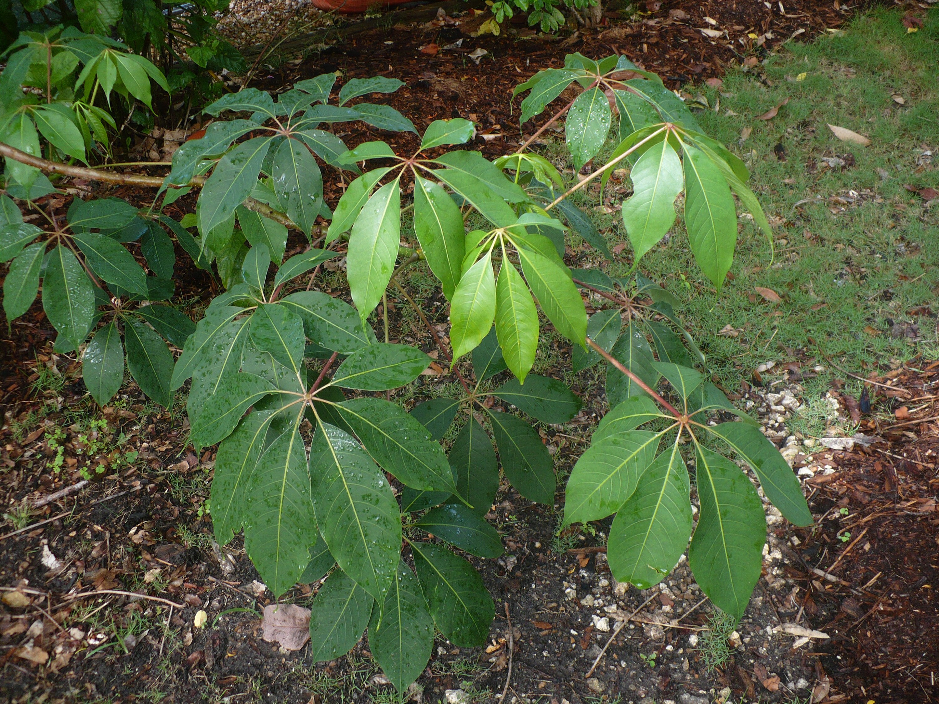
i need the depth for the drooping leaf @ column 726, row 534
Measure in centimetres. A rough figure will do. -> about 89 centimeters
i need the depth for the point at column 308, row 163
Measure in centimetres. A rough figure will do. -> about 114 centimeters
i need the depth for the point at column 74, row 302
Measure in centimetres. A rough figure will do. -> about 123 centimeters
i need the depth for the point at column 627, row 475
Measure in centimetres. A rough figure will do. -> about 94 centimeters
